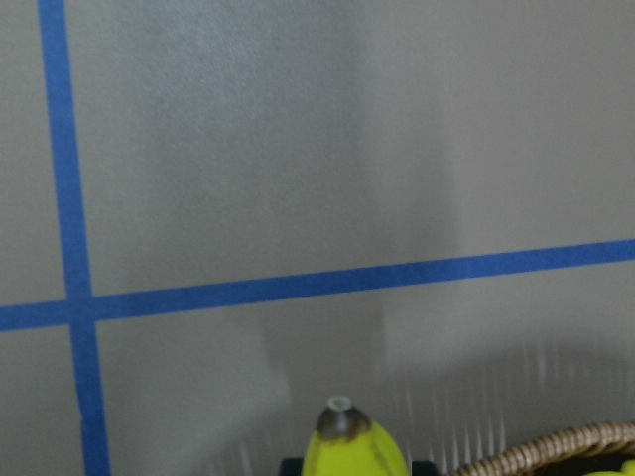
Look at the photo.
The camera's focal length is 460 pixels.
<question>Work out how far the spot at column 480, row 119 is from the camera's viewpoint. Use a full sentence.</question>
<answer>Seen from the camera, the spot at column 480, row 119 lies at a depth of 0.215 m.</answer>
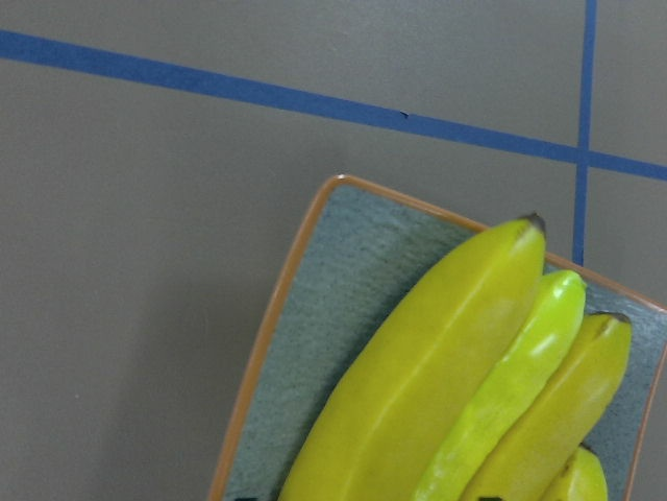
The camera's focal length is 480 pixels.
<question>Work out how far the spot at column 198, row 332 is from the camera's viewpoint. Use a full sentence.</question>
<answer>Seen from the camera, the spot at column 198, row 332 lies at a depth of 0.210 m.</answer>
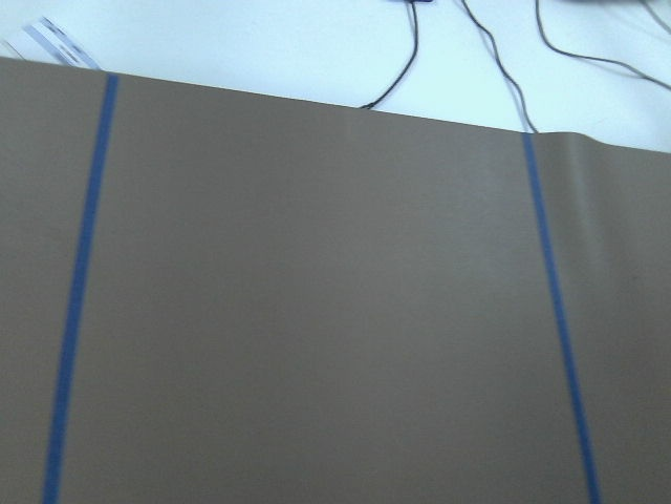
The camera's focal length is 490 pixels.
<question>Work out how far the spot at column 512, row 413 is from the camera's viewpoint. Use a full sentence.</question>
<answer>Seen from the camera, the spot at column 512, row 413 lies at a depth of 0.401 m.</answer>
